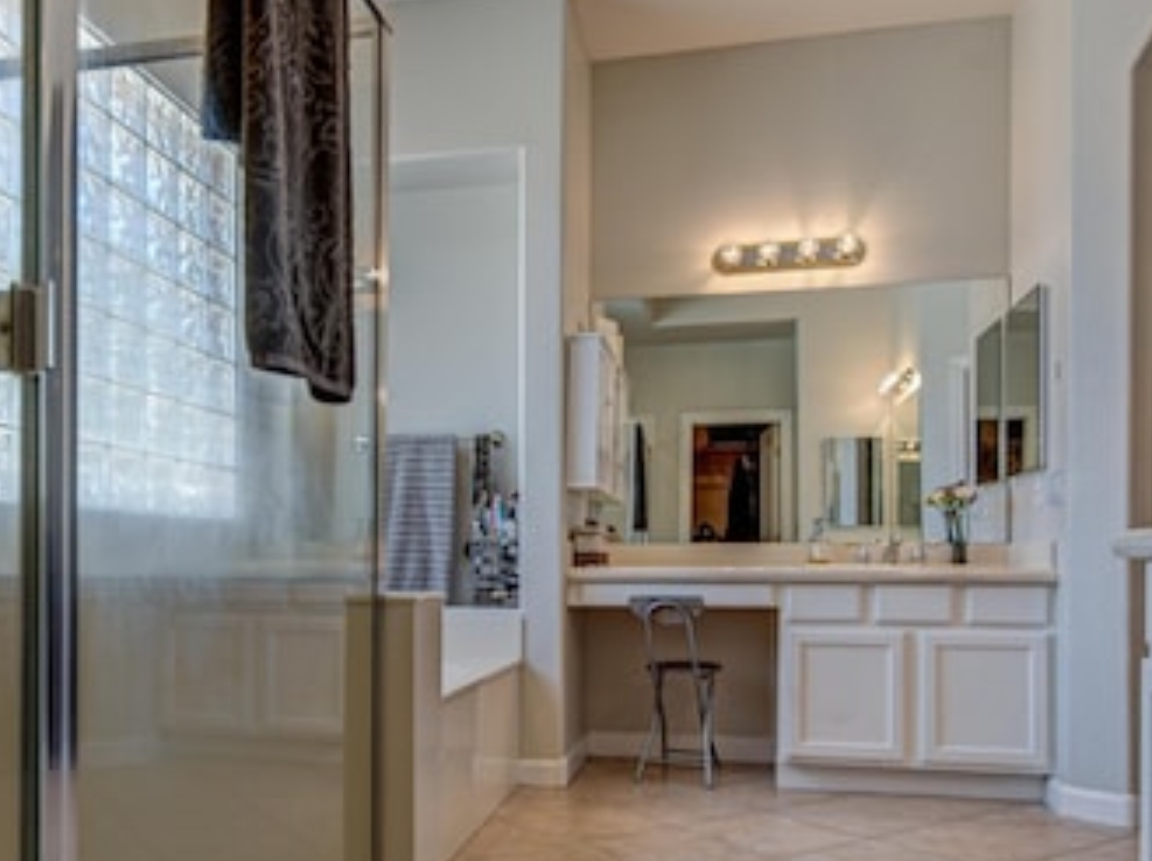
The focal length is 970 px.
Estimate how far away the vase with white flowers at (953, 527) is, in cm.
402.0
